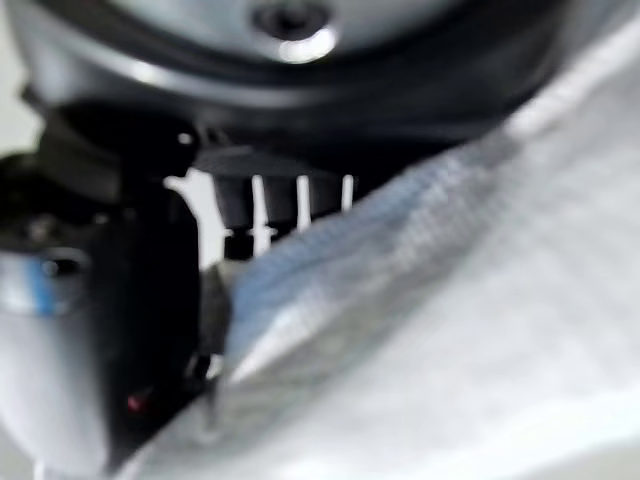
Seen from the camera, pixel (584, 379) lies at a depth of 0.062m.
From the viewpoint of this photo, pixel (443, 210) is 0.063m away.
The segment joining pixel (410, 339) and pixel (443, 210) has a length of 0.034m.
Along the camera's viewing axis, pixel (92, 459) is 0.064m out.
